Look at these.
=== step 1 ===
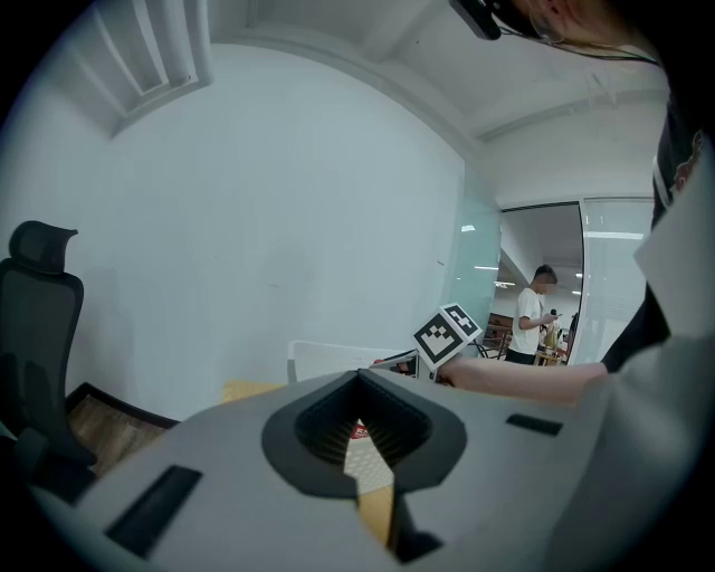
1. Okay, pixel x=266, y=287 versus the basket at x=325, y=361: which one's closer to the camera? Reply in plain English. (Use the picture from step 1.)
The basket at x=325, y=361 is the nearer one.
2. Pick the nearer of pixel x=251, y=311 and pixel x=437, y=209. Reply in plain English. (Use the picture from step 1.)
Pixel x=251, y=311 sits closer.
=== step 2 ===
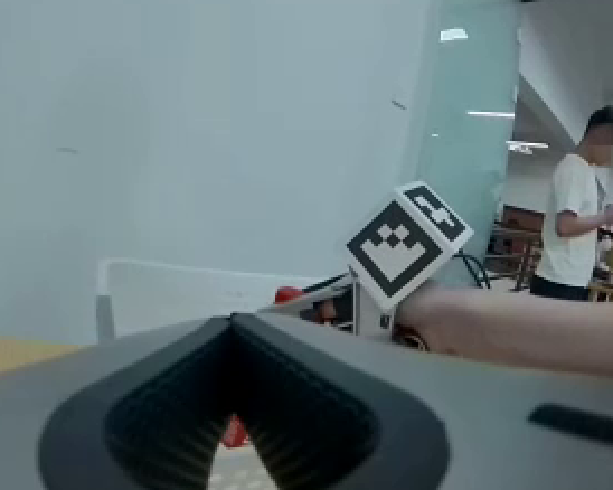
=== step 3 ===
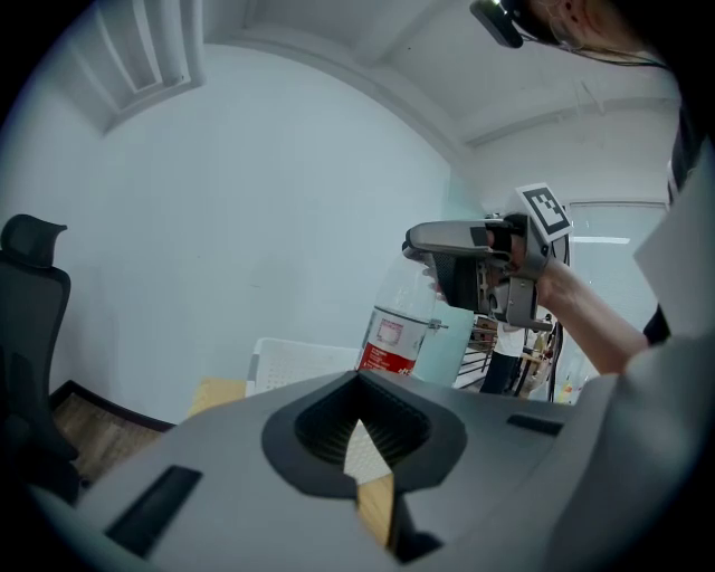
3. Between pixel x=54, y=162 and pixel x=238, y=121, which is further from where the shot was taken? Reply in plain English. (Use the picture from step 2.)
I'd go with pixel x=238, y=121.
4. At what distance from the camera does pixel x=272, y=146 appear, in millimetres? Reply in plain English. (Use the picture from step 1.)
Maybe 643 millimetres.
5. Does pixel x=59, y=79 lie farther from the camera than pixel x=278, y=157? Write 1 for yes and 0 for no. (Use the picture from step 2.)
0
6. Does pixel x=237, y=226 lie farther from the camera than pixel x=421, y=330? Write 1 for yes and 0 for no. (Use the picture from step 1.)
1
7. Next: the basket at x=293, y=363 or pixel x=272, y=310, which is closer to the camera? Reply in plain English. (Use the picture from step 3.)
The basket at x=293, y=363 is closest.
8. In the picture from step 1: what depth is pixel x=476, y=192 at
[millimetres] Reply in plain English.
Somewhere near 1295 millimetres.
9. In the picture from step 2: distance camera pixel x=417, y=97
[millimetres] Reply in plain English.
Looks like 1311 millimetres.
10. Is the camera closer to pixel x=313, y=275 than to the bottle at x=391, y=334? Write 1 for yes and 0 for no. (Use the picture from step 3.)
0
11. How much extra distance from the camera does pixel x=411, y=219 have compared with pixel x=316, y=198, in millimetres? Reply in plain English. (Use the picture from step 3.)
It's 343 millimetres deeper.
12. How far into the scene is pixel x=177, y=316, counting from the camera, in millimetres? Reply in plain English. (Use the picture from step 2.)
Looks like 421 millimetres.
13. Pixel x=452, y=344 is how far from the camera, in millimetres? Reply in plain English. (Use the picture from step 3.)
That's 1480 millimetres.
